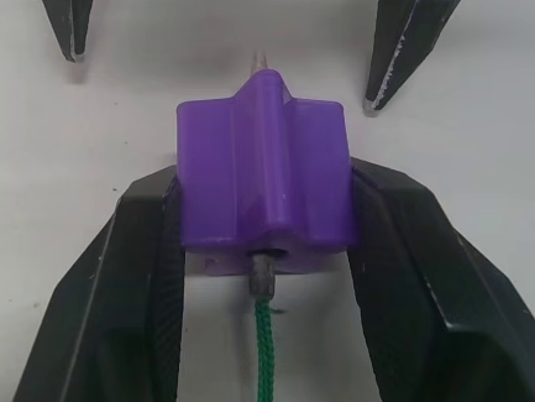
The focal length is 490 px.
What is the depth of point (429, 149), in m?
0.114
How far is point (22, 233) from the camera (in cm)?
10.2
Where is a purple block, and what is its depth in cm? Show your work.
Position in the image: (265, 165)
Endpoints: (259, 71), (270, 250)
Size in the image = sqrt((270 - 259)**2 + (250 - 71)**2) = 179 px
Actual size ~ 3.1 cm
Distance = focal length * actual size / size in the image = 490 * 3.1 / 179 = 8.5 cm
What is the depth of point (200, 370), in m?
0.089
